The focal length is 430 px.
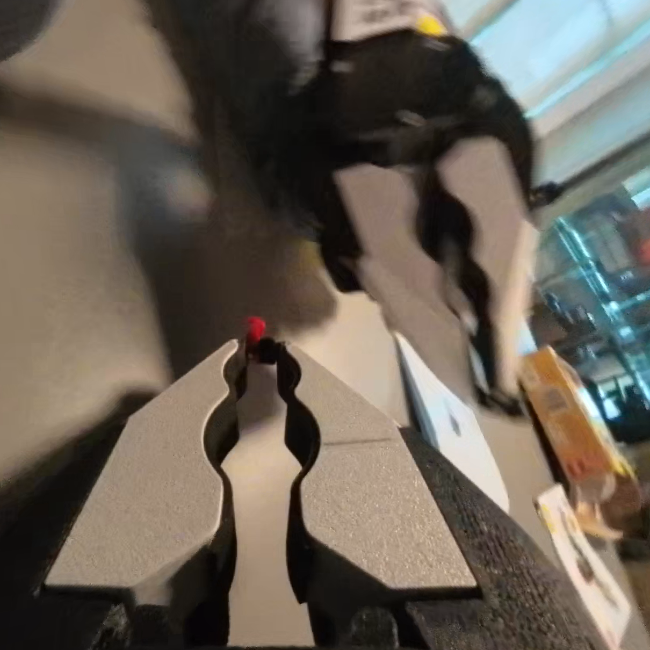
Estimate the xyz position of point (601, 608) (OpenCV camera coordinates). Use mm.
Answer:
(244, 257, 395)

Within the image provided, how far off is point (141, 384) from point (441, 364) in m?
0.105

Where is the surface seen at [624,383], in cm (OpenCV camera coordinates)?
(315.9, 69.2, 513.6)

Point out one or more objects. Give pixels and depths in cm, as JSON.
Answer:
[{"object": "white booklet", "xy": [452, 426], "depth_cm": 31.5}, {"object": "beige table", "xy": [0, 314], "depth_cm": 11.5}, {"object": "orange box", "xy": [569, 414], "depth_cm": 52.3}]

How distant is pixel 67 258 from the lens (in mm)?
143

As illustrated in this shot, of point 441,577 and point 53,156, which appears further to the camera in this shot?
point 53,156

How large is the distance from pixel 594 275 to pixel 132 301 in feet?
16.327

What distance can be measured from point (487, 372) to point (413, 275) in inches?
1.68

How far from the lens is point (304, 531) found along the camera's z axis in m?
0.069

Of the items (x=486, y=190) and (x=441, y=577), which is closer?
(x=441, y=577)

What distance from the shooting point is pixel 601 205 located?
144.04 inches

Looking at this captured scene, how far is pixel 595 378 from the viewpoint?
5.157 meters

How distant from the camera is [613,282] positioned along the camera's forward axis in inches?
159.33

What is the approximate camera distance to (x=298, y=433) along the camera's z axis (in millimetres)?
102

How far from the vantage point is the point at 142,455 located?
81mm

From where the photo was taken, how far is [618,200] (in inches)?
143.88

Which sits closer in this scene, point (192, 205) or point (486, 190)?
point (486, 190)

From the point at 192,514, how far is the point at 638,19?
4009 millimetres
